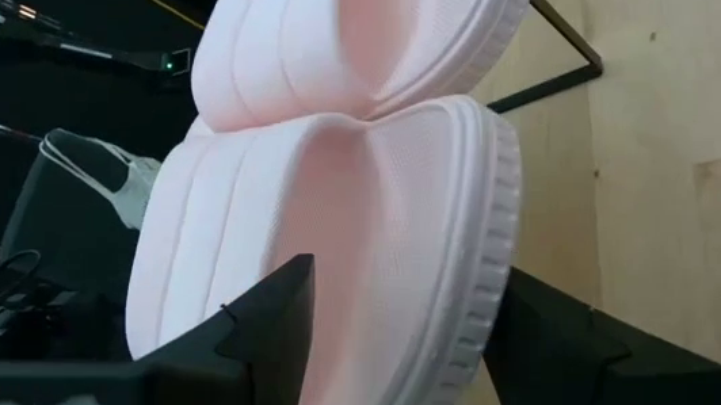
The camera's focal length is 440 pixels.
So how far away from us is point (x=73, y=26) in this picture? [millimetres] Say it as you would aloud. Answer: One thousand nine hundred seventy-four millimetres
Is point (x=69, y=249) farther from the camera than point (x=183, y=41), or is it the other way around? Answer: Point (x=183, y=41)
how much further back is point (x=100, y=53) compared to point (x=531, y=267)
[millimetres] Say it as you would aloud. Answer: Four hundred five millimetres
What's the camera's distance to point (x=534, y=352)? [millimetres] Say it as you would aloud. Answer: Seventy-six millimetres
Point (x=578, y=297) is how far from the camera? [millimetres] Say it as you would aloud. Answer: Two hundred forty-eight millimetres
How far apart, point to point, are point (x=531, y=267) and point (x=73, y=26)? [millimetres] Say it as you would aloud. Answer: Two thousand three hundred eighty-four millimetres
